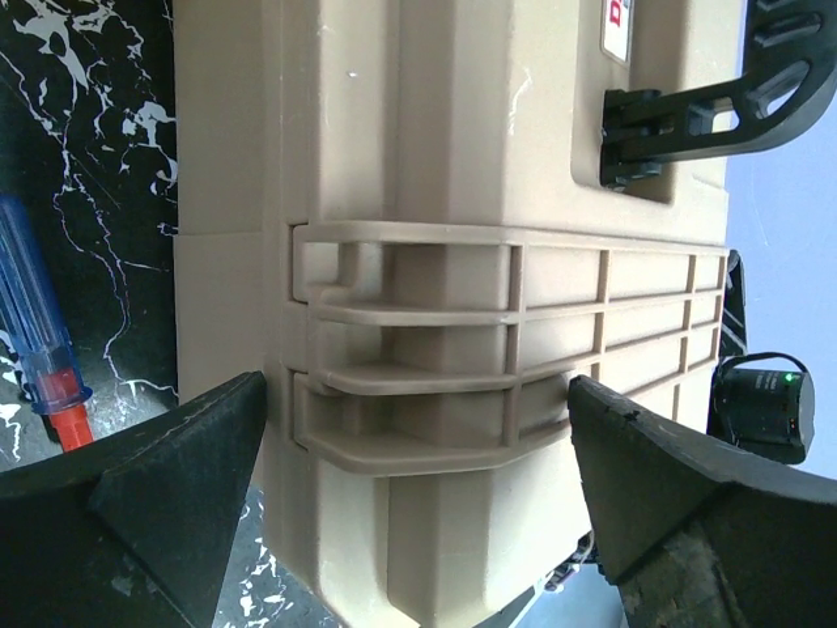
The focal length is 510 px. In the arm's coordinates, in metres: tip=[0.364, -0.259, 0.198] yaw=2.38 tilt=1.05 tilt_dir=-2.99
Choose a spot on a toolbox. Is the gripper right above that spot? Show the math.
Toolbox: at (432, 236)
Going straight down, the gripper lands at: (413, 384)
Gap right in the image ≈ -0.014 m, after correcting for the viewing angle (in raw pixels, the point is right of the landing spot)
Gap up in the image ≈ 0.041 m
Image right, in the arm's axes = (cos(yaw), sin(yaw)) = (cos(2.38), sin(2.38)) = (-0.724, 0.690)
Image up, in the arm's axes = (-sin(yaw), cos(yaw)) = (-0.690, -0.724)
Move = gap right * image right + gap up * image up = -0.014 * (-0.724, 0.690) + 0.041 * (-0.690, -0.724) = (-0.018, -0.039) m
Goal = tip + move = (0.364, -0.259) + (-0.018, -0.039) = (0.346, -0.298) m
Distance to move = sqrt((-0.018)^2 + (-0.039)^2) = 0.043 m
Lined up (within 0.02 m)? 0.043 >= 0.02, so no
